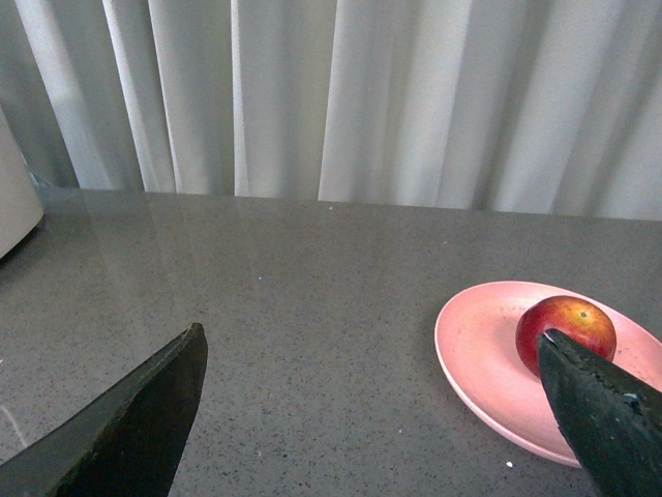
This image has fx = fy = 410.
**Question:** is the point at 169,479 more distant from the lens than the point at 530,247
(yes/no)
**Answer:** no

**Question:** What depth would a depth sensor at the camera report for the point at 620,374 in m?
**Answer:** 0.080

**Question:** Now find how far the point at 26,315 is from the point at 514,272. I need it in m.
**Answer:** 0.607

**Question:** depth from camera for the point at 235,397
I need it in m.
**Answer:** 0.376

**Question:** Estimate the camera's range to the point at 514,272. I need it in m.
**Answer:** 0.551

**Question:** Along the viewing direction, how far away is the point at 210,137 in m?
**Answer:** 0.711

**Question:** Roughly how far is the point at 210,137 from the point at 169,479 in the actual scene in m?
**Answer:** 0.696

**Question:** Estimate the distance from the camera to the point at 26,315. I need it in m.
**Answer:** 0.476

